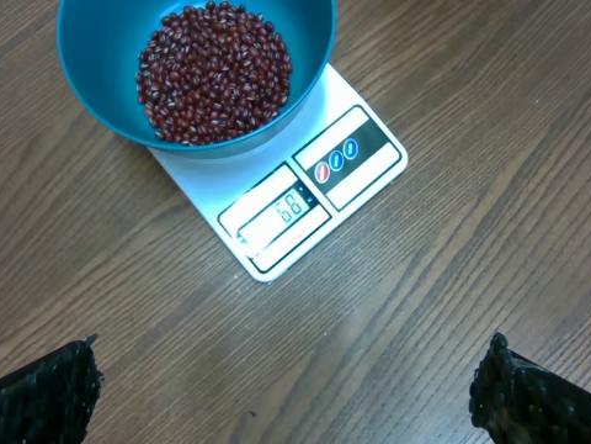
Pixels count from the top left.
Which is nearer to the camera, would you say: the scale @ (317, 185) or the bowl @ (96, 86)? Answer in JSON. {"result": "bowl"}
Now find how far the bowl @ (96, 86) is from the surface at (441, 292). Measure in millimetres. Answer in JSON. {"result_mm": 280}
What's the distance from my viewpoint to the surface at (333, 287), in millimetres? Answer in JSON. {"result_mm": 305}
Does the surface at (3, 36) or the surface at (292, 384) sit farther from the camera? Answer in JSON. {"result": "surface at (3, 36)"}
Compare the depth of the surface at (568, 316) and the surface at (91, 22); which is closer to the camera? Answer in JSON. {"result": "surface at (91, 22)"}
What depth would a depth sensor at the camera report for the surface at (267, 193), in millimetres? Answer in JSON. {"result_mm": 299}
